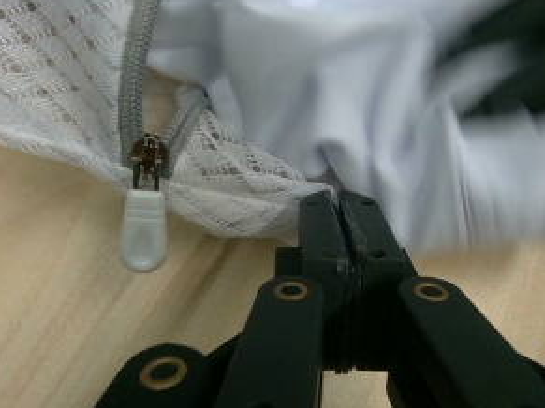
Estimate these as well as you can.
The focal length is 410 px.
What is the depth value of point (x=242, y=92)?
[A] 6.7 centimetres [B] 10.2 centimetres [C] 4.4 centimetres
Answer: [B]
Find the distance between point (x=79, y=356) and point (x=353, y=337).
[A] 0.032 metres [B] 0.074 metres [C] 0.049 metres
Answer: [B]
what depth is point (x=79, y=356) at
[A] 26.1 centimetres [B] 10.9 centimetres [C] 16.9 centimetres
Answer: [B]
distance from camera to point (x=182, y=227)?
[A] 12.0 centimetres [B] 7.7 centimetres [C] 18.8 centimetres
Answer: [A]
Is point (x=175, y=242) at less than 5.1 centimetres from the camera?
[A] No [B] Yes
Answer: [A]
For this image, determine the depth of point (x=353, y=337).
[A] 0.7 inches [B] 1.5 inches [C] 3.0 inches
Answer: [C]
